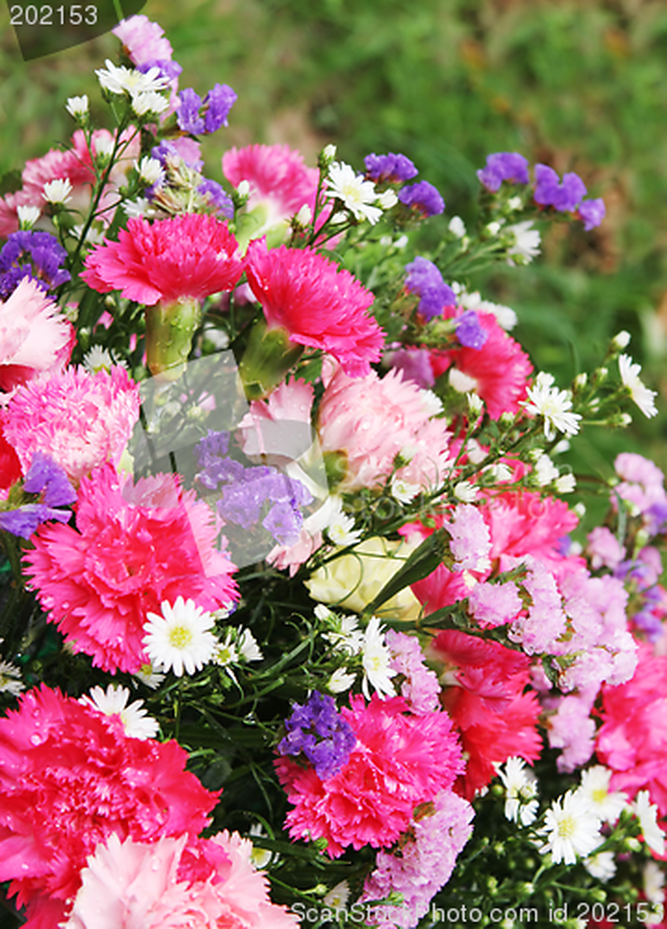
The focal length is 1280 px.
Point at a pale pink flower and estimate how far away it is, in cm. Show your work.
Position in the image: (383, 430)
Edges: (322, 398), (446, 463)
Size in the image = √((446 − 322)² + (463 − 398)²) = 140 px
Actual size ≈ 5.1 cm
Distance from the camera = focal length × actual size ÷ size in the image = 1280 × 5.1 ÷ 140 = 46.6 cm
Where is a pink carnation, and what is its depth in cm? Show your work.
Position in the image: (127, 563)
Edges: (49, 619), (207, 508)
Size in the image = √((207 − 49)² + (619 − 508)²) = 193 px
Actual size ≈ 6.2 cm
Distance from the camera = focal length × actual size ÷ size in the image = 1280 × 6.2 ÷ 193 = 41.1 cm
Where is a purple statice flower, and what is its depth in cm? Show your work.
Position in the image: (318, 734)
Edges: (305, 703), (337, 773)
Size in the image = √((337 − 305)² + (773 − 703)²) = 77 px
Actual size ≈ 2.7 cm
Distance from the camera = focal length × actual size ÷ size in the image = 1280 × 2.7 ÷ 77 = 44.9 cm
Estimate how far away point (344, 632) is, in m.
0.45
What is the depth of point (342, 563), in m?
0.48
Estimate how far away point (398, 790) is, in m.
0.45
